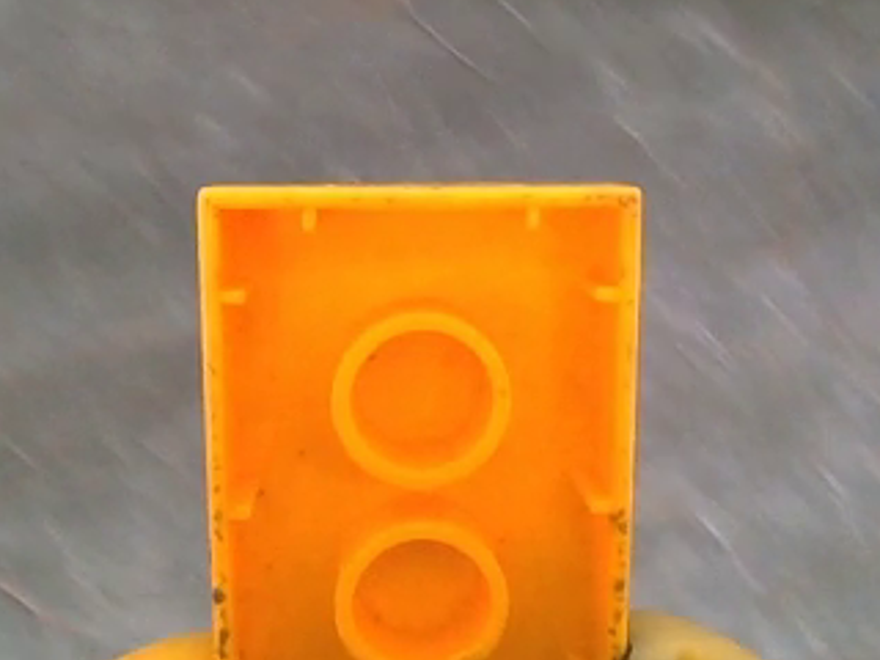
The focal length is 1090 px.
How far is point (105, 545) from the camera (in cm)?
20.1
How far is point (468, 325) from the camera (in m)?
0.077
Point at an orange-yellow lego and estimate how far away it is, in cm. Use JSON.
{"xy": [422, 347], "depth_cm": 7.9}
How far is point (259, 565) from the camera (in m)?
0.079
